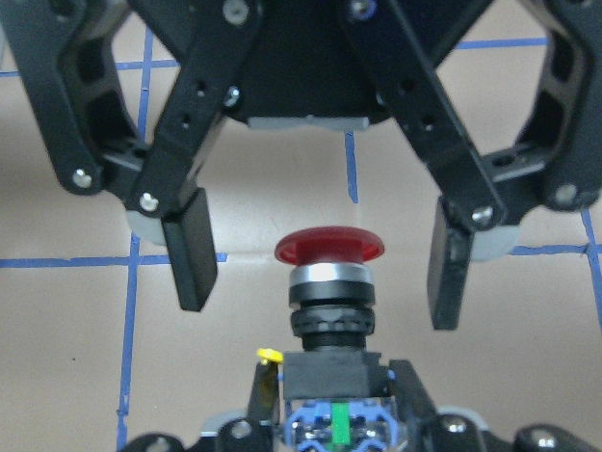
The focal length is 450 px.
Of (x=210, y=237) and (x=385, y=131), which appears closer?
(x=210, y=237)

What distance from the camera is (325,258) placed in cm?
14.6

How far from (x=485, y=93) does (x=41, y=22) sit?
495mm

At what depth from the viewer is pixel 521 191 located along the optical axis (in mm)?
117

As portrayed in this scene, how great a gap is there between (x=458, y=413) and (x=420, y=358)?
343 mm

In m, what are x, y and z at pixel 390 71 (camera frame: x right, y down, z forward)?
(0.020, -0.034, 0.099)

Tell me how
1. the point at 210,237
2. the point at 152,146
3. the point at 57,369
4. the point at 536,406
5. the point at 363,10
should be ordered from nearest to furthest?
1. the point at 363,10
2. the point at 152,146
3. the point at 210,237
4. the point at 536,406
5. the point at 57,369

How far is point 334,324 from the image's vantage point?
0.138 meters

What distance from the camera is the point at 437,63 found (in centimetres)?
10.5

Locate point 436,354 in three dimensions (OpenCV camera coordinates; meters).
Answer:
(0.134, 0.126, 0.442)

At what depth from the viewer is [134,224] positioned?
0.132 meters

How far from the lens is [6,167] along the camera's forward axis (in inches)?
20.66

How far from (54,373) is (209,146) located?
449mm

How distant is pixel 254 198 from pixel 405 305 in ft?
0.647

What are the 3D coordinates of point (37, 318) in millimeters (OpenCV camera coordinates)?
(-283, 99, 478)

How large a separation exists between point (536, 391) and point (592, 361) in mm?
62

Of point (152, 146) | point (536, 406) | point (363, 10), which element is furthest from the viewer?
point (536, 406)

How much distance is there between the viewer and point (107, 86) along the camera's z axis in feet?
0.423

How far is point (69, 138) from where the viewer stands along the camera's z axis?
0.389ft

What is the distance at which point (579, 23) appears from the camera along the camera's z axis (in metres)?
0.092

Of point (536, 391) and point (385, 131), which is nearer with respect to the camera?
point (536, 391)

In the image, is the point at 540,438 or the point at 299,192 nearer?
the point at 540,438
